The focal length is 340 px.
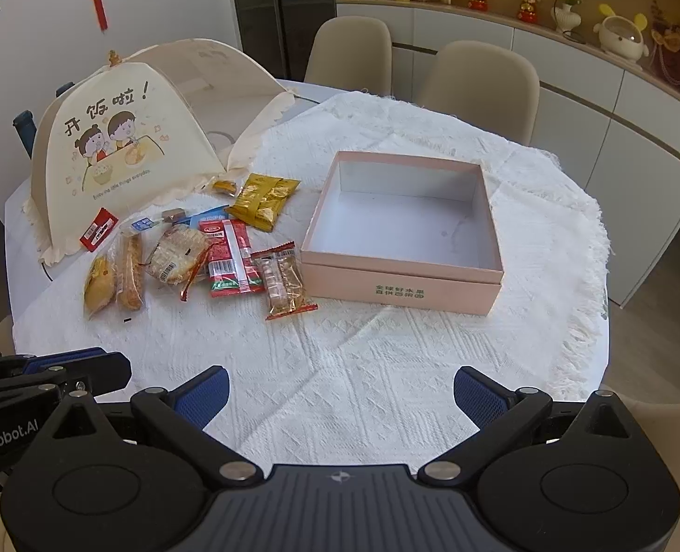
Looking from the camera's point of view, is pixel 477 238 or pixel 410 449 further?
pixel 477 238

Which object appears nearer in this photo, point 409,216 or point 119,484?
point 119,484

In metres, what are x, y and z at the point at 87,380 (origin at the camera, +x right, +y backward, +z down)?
(-0.107, -0.114, 0.043)

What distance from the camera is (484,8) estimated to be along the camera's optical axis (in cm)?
106.0

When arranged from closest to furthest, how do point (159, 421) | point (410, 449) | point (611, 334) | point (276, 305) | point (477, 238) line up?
point (159, 421) → point (410, 449) → point (276, 305) → point (477, 238) → point (611, 334)

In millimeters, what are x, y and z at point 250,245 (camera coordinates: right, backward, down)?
(-116, -444, -40)

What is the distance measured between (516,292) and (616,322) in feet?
4.498

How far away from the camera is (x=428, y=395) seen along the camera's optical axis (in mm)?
303

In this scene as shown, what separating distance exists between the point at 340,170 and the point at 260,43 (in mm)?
1903

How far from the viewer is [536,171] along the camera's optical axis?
53.4 cm

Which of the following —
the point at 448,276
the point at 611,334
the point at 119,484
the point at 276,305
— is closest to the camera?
the point at 119,484

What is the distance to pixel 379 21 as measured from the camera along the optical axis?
1.185 m

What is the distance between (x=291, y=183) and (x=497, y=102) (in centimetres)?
78.3

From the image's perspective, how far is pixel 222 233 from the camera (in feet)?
1.424

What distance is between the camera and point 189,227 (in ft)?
1.383

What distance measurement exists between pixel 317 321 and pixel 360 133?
0.414m

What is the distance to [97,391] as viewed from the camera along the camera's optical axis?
120 mm

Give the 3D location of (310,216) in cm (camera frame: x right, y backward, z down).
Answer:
(-4.1, -47.7, -8.2)

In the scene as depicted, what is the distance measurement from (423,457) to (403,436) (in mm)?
26

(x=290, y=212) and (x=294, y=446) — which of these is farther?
(x=290, y=212)

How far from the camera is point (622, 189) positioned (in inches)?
37.69

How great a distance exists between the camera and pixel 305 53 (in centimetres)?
163.1

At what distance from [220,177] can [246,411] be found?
0.402m
